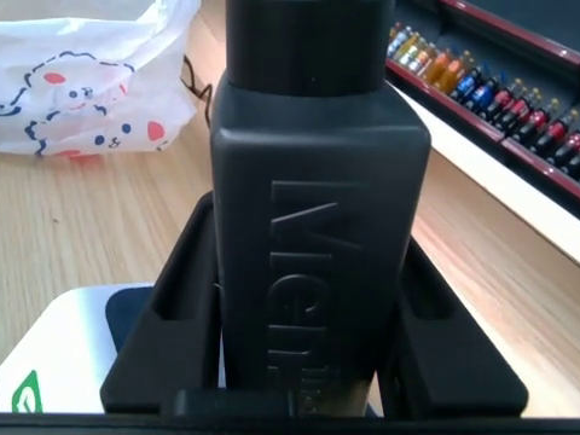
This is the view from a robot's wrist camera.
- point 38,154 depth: 24 cm
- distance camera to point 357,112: 6 cm
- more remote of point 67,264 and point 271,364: point 67,264
